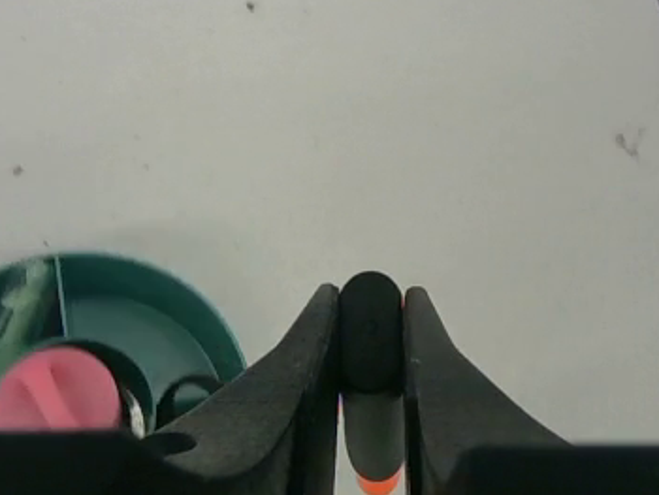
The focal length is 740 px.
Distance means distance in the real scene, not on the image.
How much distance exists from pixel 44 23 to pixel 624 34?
0.451 m

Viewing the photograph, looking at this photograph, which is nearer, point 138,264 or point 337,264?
point 138,264

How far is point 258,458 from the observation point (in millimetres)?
73

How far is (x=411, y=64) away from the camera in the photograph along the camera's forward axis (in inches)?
21.07

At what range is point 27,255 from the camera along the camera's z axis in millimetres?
430

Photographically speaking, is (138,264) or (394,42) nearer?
(138,264)

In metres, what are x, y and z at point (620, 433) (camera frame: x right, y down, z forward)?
(0.197, 0.127, 0.483)

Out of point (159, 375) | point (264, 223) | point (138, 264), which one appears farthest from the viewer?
point (264, 223)

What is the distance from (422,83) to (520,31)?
0.355ft

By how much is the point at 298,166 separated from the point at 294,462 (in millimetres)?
417

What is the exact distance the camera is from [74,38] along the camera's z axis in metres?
0.478

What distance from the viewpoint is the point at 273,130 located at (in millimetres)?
492

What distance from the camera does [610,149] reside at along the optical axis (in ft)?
1.829

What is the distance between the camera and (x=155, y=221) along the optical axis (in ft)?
1.488

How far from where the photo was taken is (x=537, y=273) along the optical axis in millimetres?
506

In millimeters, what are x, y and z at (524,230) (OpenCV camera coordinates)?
(140, -12, 515)

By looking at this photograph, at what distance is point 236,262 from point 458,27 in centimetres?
25.9

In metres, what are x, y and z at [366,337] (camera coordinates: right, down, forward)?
(0.007, 0.015, 0.127)

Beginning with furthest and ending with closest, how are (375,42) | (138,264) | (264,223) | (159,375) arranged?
(375,42) → (264,223) → (159,375) → (138,264)

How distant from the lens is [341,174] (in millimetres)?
493

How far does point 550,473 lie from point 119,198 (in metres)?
0.442

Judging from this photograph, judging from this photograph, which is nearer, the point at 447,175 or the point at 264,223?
the point at 264,223

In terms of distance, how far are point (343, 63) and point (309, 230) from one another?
13.1cm
